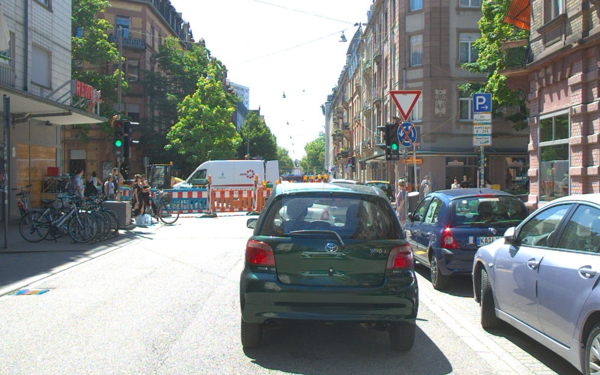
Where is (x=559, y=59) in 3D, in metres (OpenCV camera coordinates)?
(6.65, -3.12, 15.63)

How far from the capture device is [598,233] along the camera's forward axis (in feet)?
15.1

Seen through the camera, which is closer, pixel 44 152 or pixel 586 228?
pixel 586 228

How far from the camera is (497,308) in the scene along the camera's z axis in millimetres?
6829

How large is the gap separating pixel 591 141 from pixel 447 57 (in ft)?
88.1

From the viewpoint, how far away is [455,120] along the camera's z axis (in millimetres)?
39896

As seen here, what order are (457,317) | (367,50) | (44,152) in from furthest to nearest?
1. (367,50)
2. (44,152)
3. (457,317)

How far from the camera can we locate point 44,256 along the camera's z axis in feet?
42.2

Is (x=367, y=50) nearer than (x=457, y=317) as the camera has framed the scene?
No

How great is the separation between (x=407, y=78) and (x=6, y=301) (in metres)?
35.8

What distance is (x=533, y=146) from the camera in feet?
57.1

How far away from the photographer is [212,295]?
831 cm

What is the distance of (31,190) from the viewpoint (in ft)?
72.8

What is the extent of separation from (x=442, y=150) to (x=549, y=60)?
2409 cm

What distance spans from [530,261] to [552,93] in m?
12.1

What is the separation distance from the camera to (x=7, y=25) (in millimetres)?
17755

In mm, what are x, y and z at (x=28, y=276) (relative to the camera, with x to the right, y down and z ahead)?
(-4580, 1432, 10499)

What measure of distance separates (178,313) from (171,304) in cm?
58

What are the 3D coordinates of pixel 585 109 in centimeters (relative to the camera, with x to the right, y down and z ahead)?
(674, -176, 1439)

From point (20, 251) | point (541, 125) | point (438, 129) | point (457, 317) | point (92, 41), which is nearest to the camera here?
point (457, 317)

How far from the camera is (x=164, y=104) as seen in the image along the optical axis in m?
49.8

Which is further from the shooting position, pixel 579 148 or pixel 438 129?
pixel 438 129

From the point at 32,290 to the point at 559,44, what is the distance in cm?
1332
